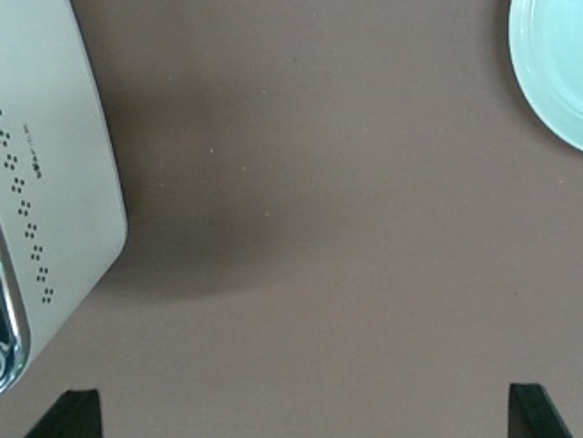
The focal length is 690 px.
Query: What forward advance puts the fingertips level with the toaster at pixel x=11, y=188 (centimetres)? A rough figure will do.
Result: Around 20 centimetres forward.
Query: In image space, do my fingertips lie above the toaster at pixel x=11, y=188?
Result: No.
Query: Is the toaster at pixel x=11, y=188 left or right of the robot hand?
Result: Pretty sure it's left.
